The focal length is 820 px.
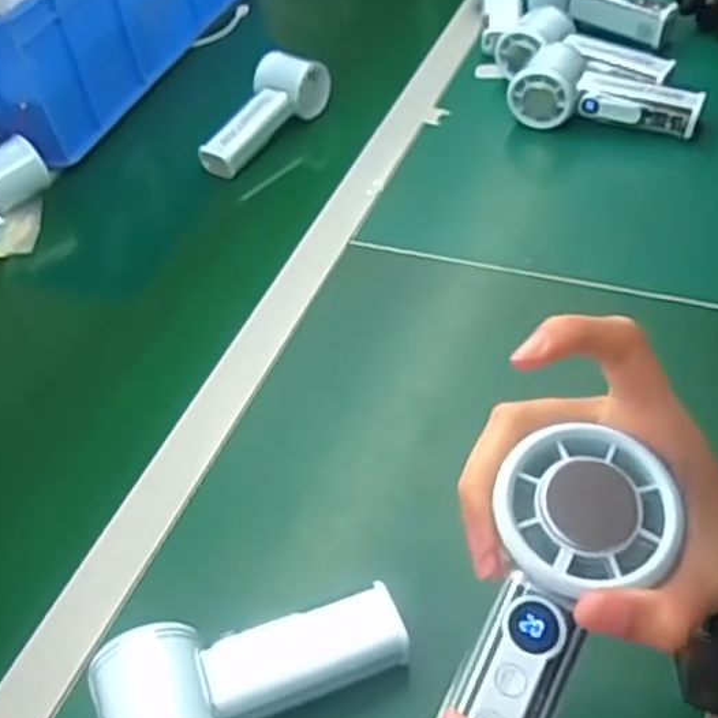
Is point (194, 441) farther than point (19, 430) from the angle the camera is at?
No

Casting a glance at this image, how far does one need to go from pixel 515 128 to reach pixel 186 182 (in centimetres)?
43.1

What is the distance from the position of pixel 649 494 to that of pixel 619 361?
1.73 inches

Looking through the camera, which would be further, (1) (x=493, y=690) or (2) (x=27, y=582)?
(2) (x=27, y=582)

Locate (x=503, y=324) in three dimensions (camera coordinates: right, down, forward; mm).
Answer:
(102, -25, 597)

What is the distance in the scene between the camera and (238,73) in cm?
105.6

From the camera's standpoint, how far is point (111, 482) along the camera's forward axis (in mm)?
902

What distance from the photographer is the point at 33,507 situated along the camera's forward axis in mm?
847

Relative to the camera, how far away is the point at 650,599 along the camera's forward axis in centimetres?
25.7

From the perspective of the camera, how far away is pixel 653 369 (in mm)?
276

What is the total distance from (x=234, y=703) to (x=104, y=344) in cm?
59.3

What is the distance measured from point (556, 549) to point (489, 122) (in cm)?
58.0

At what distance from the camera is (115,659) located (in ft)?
1.269

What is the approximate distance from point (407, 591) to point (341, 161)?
53.4 centimetres

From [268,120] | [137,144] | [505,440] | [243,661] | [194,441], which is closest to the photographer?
[505,440]

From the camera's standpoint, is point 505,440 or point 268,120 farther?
point 268,120

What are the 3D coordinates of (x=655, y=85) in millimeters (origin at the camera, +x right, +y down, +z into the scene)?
(256, -238, 727)

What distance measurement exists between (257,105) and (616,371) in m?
0.602

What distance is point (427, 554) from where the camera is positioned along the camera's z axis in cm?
47.5

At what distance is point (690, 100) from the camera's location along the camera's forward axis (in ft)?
2.324

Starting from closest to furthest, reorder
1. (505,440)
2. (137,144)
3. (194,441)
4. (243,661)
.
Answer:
(505,440), (243,661), (194,441), (137,144)

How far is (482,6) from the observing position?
0.919 m

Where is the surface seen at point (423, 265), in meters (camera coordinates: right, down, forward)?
(0.050, -0.074, 0.648)
